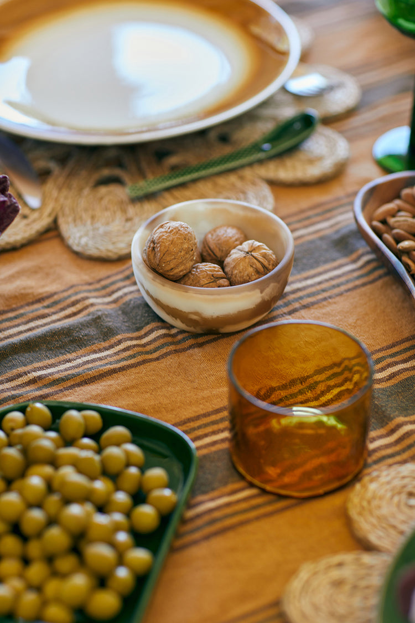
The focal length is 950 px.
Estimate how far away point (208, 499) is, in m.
0.518
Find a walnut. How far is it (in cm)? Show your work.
Pixel: (171, 249)
Edges: (164, 276), (179, 220)
Apparent span = √((179 − 164)² + (276 − 220)²) = 58 px
Real span ≈ 3.5 cm
Distance from the camera = focal length × real span ÷ apparent span = 950 × 3.5 ÷ 58 = 57.3 cm
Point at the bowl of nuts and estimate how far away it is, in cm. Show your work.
Pixel: (212, 263)
Edges: (133, 267), (293, 259)
Apparent span = √((293 − 133)² + (267 − 259)²) = 160 px
Real span ≈ 10.0 cm
Distance from the camera = focal length × real span ÷ apparent span = 950 × 10.0 ÷ 160 = 59.4 cm
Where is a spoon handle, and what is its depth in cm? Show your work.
Pixel: (235, 158)
Edges: (130, 197), (317, 123)
Apparent span = √((317 − 130)² + (197 − 123)²) = 201 px
Real span ≈ 15.8 cm
Distance from the camera = focal length × real span ÷ apparent span = 950 × 15.8 ÷ 201 = 74.7 cm
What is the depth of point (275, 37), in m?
0.785
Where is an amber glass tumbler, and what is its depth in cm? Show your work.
Pixel: (299, 406)
Edges: (299, 320), (299, 496)
Apparent span = 496 − 320 = 176 px
Real span ≈ 9.7 cm
Distance from the camera = focal length × real span ÷ apparent span = 950 × 9.7 ÷ 176 = 52.4 cm
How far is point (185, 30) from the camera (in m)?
0.821
